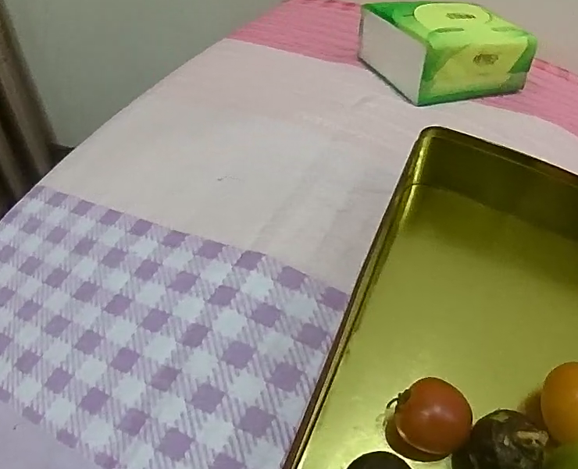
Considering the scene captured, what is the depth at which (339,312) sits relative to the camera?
0.24 meters

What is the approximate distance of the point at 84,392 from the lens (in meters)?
0.21

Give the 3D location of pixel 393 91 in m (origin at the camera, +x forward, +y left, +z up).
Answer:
(0.399, -0.088, 0.127)

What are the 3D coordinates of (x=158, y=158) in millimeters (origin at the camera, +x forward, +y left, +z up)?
(334, 92, 57)

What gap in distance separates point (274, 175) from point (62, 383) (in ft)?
0.60

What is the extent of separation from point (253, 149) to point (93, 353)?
17.8 centimetres

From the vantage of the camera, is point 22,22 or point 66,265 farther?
point 22,22

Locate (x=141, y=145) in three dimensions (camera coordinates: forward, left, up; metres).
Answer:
(0.346, 0.108, 0.070)

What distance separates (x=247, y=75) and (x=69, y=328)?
0.893ft

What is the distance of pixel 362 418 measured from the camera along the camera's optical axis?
20.3 centimetres

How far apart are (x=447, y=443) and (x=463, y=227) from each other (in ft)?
0.48

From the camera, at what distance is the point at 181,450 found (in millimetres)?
194

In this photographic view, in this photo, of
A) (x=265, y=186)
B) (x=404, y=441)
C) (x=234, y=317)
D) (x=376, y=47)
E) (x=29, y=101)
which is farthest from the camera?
(x=29, y=101)

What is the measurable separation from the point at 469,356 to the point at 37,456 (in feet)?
0.73

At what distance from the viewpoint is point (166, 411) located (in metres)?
0.21

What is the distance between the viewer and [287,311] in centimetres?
24.3

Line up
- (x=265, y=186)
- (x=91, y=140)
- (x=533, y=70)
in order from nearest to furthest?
(x=265, y=186)
(x=91, y=140)
(x=533, y=70)

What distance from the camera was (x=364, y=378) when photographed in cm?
21.7

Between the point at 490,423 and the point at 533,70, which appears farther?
the point at 533,70

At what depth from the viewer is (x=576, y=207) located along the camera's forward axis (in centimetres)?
26.6

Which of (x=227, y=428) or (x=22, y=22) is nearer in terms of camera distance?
(x=227, y=428)

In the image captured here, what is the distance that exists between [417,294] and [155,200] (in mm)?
172

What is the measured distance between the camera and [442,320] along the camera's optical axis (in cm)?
24.0
